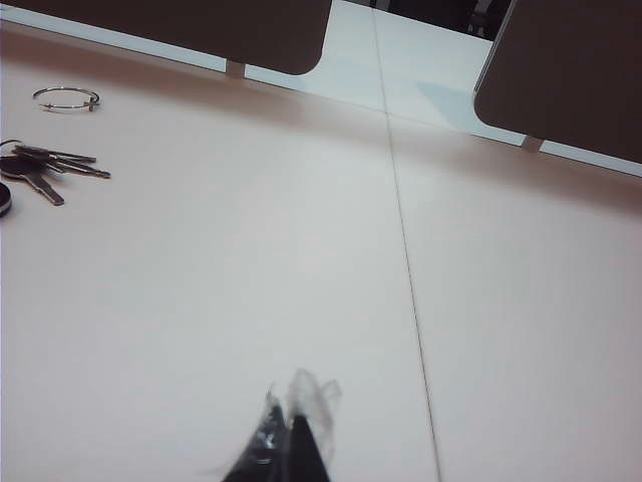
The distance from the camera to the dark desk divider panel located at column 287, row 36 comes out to 53.4 cm.
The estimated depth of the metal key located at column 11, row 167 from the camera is 32.8 cm.
